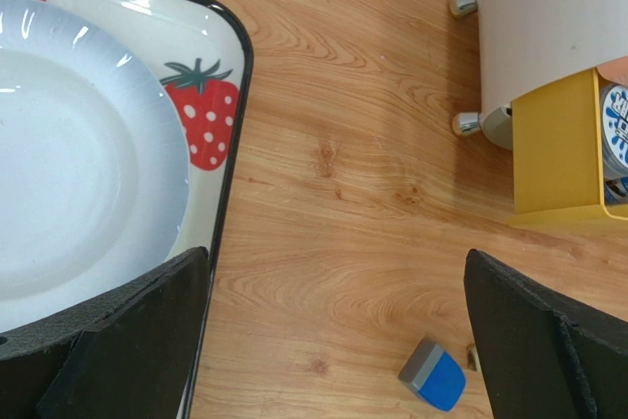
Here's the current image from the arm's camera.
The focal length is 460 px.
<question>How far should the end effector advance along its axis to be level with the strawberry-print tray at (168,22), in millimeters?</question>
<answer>240 millimeters</answer>
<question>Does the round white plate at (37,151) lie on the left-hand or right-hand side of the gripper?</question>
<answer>Left</answer>
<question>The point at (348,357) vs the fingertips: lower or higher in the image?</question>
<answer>Lower</answer>
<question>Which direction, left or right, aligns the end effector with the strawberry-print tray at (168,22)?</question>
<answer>Left</answer>
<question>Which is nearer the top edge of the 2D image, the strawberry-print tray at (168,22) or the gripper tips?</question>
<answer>The strawberry-print tray at (168,22)</answer>
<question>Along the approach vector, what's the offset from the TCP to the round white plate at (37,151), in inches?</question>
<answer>5.0 inches</answer>
